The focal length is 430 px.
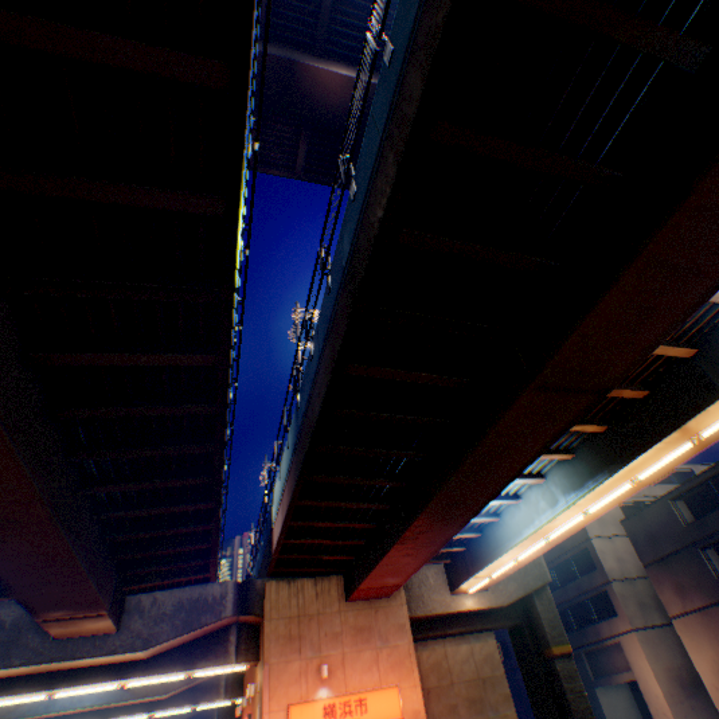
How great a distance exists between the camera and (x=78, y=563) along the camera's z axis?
480 inches

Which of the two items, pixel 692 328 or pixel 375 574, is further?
pixel 375 574

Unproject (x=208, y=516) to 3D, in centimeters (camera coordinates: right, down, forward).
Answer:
(-515, 538, 1538)

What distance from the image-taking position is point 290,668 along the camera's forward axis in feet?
58.8

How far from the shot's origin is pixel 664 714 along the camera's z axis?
26.5 meters

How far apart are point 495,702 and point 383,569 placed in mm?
11237

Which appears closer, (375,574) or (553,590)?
(375,574)

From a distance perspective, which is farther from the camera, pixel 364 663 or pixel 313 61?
pixel 364 663

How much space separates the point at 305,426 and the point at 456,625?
16111 millimetres

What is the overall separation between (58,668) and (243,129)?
21.7 metres

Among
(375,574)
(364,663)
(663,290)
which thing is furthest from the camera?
(364,663)

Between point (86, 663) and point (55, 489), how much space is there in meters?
12.4

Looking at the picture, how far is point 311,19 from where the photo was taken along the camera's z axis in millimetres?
16826

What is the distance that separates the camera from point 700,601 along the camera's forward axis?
24914 millimetres

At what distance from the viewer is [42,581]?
12.8 m

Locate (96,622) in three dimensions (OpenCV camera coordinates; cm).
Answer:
(-964, 964, 1678)

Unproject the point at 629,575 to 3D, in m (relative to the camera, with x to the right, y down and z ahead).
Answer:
(19.99, 15.86, 31.40)

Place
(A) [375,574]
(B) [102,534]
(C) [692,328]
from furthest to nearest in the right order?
(A) [375,574] → (B) [102,534] → (C) [692,328]

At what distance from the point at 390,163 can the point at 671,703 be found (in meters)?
36.5

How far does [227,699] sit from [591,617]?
2633 cm

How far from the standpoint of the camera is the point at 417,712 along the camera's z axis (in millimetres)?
17920

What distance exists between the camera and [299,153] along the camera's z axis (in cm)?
2066

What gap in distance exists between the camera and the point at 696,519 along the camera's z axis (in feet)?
83.0
